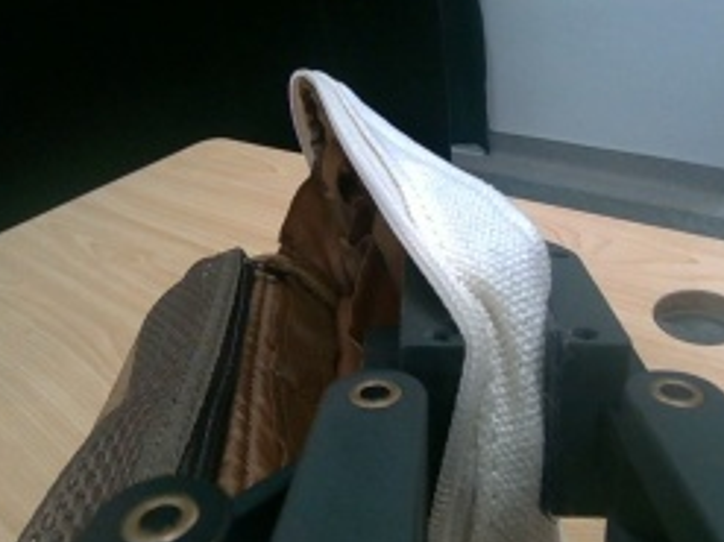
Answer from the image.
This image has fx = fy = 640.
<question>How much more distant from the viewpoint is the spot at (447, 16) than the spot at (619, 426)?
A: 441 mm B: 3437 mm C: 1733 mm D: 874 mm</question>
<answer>C</answer>
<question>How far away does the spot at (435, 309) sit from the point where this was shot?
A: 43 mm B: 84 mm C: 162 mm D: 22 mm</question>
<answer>B</answer>
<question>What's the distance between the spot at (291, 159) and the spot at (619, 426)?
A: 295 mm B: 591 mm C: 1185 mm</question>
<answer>B</answer>
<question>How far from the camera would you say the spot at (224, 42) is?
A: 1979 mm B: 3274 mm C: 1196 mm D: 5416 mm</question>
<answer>C</answer>
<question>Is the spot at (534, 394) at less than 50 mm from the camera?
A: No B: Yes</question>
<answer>A</answer>
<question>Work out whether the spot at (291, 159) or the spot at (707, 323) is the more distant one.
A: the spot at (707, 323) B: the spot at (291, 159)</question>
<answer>B</answer>
